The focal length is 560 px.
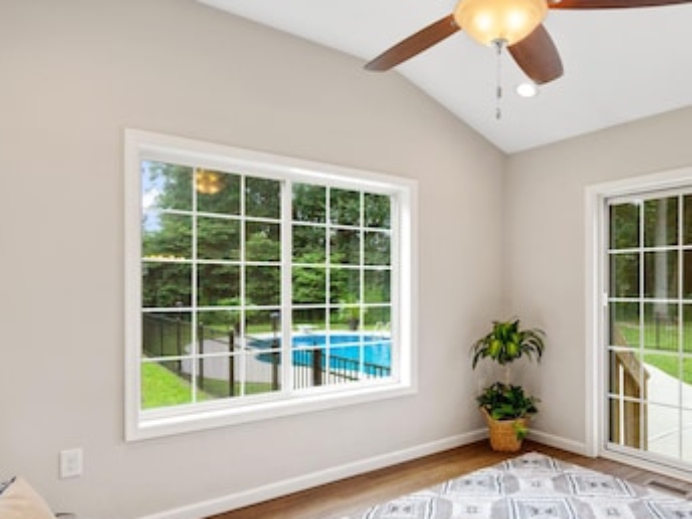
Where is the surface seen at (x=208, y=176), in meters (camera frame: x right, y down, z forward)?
(-0.77, -0.47, 3.45)

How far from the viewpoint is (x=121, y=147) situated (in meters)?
3.07

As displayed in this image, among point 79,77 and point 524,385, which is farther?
point 524,385

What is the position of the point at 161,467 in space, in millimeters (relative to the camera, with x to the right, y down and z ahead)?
(-956, 1123, 3087)

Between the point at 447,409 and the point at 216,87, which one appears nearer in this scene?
the point at 216,87

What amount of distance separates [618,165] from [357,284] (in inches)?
79.9

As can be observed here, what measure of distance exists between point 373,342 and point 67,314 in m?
1.93

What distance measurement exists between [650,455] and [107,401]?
343 centimetres

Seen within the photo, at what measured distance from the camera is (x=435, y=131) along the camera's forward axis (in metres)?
4.19

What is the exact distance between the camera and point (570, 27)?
3050mm

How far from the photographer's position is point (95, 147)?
302 centimetres

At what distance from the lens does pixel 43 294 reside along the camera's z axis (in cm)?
287

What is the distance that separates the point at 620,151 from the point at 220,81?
8.64 feet

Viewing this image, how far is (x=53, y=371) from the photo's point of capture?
9.41 ft

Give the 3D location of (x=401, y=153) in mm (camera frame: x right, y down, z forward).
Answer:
(422, -743, 4010)

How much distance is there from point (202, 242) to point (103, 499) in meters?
1.44

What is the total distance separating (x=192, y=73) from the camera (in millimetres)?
3269

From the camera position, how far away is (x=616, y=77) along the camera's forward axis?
3288 mm

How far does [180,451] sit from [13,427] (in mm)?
765

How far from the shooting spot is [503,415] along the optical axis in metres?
4.07
